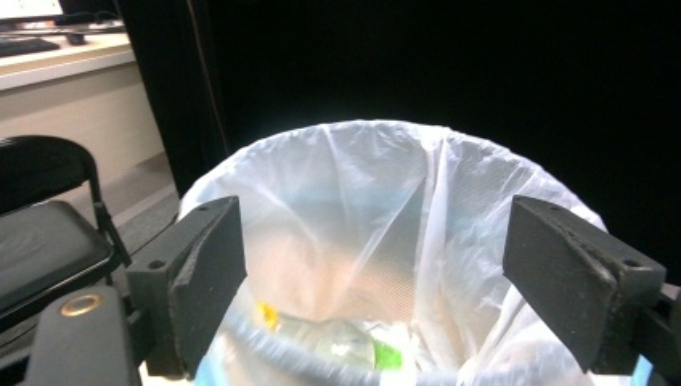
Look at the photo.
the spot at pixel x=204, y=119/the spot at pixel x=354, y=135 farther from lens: The spot at pixel x=204, y=119.
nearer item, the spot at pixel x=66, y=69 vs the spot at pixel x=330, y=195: The spot at pixel x=330, y=195.
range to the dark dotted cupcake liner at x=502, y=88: Not in this picture.
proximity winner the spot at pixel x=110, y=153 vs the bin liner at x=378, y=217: The bin liner at x=378, y=217.
